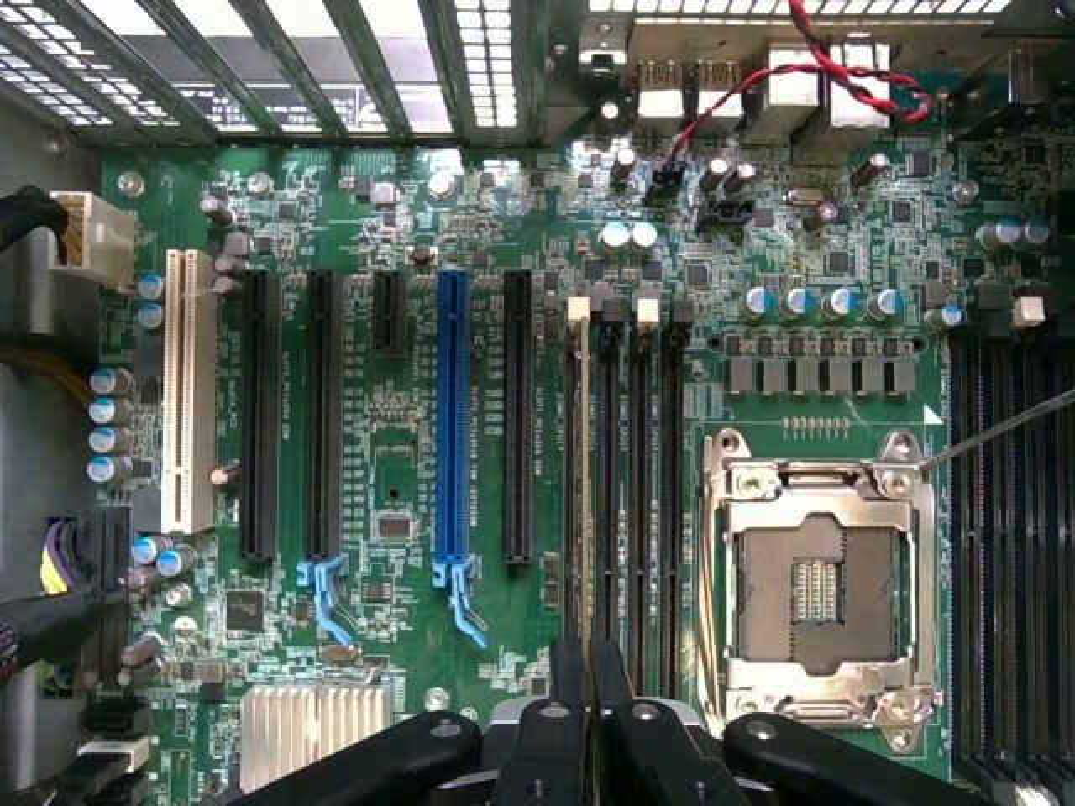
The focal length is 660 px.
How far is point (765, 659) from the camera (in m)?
0.208
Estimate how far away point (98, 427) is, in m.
0.211
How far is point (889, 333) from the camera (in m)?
0.214
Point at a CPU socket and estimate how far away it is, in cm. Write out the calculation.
Location: (818, 580)
Endpoints: (700, 589), (935, 592)
Span in pixels = √((935 - 700)² + (592 - 589)²) = 235 px
True span ≈ 7.8 cm
Distance from the camera = focal length · true span / span in pixels = 660 · 7.8 / 235 = 21.9 cm
